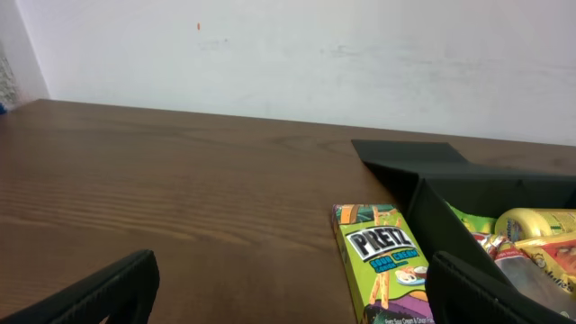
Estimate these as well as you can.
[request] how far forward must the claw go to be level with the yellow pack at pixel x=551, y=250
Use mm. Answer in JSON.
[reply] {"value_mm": 134}
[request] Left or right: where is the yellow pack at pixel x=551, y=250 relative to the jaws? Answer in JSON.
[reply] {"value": "right"}
